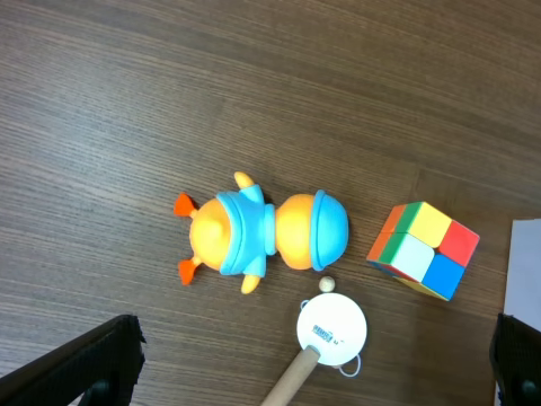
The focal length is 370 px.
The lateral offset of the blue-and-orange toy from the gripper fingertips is 0.035 meters left.
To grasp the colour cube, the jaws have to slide right.
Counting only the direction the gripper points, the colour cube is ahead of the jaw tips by 0.133 meters.
